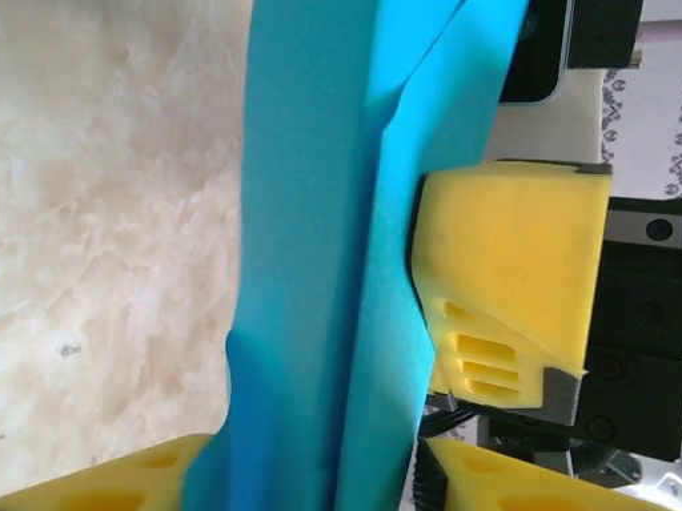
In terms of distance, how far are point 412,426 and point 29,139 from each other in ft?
0.668

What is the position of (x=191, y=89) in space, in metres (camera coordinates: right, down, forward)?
(-0.101, -0.111, 0.350)

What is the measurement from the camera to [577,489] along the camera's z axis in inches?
2.82

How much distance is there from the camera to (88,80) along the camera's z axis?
0.247 metres

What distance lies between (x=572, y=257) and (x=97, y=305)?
0.817ft

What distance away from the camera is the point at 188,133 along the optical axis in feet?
1.150

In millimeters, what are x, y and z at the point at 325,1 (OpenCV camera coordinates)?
(-2, -33, 69)

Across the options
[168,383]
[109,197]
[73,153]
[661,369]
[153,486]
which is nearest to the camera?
[153,486]

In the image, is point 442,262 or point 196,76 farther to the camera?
point 196,76

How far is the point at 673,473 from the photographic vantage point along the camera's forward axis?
0.930 ft

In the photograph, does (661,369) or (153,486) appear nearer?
(153,486)

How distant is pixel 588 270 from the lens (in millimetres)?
84

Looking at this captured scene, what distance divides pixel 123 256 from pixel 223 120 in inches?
6.27

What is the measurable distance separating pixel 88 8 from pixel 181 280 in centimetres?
17.8

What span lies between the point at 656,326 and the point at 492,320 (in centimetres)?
7.3

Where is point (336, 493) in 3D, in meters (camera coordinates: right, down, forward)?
(-0.001, 0.035, 0.077)

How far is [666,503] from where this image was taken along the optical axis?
28.1cm

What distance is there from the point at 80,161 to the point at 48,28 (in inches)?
2.32

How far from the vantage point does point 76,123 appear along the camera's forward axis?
0.792 feet

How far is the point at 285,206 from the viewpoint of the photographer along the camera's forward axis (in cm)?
7.5

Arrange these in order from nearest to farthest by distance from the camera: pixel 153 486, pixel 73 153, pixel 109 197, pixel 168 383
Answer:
pixel 153 486 < pixel 73 153 < pixel 109 197 < pixel 168 383

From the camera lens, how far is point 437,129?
8.4 centimetres

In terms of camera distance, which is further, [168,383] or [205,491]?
[168,383]
